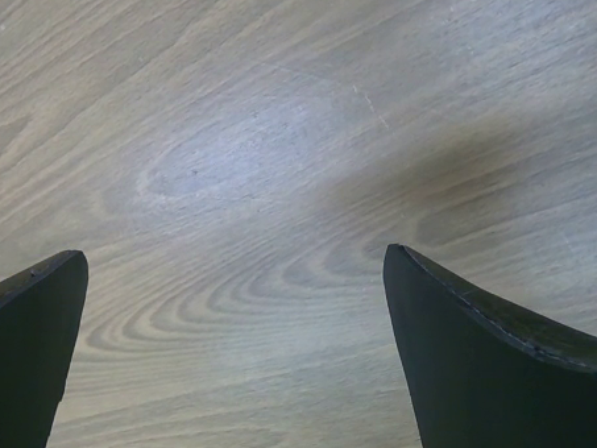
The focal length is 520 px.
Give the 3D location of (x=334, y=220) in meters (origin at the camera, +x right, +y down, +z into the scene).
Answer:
(0.015, -0.002, 0.236)

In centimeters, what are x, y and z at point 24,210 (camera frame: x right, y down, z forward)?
(-16.6, -0.8, 30.0)

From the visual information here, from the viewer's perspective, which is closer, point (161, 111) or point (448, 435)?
point (448, 435)

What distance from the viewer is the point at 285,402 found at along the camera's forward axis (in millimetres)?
267

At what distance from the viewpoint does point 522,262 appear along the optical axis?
21.4cm

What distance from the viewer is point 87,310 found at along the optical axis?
0.300m

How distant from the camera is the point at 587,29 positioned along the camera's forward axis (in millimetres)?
189

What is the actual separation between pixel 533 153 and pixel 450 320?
12.4 cm

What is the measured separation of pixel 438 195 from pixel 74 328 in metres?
0.149

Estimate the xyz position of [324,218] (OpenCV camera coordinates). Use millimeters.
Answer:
(11, -3, 238)

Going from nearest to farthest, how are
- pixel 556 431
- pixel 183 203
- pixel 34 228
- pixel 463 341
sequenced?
pixel 556 431 → pixel 463 341 → pixel 183 203 → pixel 34 228

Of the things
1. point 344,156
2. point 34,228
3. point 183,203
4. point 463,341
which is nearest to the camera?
point 463,341

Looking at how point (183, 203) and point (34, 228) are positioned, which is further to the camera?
point (34, 228)

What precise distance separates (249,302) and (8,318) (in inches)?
6.57

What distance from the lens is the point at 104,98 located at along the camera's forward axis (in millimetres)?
263

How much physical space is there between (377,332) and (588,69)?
13.4 cm

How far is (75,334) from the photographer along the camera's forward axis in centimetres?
13.8

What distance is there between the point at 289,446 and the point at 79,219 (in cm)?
16.6

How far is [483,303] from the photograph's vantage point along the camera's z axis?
102mm

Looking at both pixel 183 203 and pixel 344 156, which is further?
pixel 183 203

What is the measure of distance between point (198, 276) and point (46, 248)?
10.5cm

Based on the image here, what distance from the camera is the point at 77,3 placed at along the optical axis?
25.6cm

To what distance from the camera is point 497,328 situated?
0.090 meters
